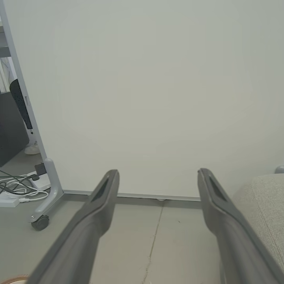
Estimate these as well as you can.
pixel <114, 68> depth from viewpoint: 65.0 centimeters.
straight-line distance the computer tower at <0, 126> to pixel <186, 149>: 137.2 centimeters.
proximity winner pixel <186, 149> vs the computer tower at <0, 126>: Pixel <186, 149>.
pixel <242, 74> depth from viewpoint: 58.2 centimeters.
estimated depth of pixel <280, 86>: 57.3 centimeters.
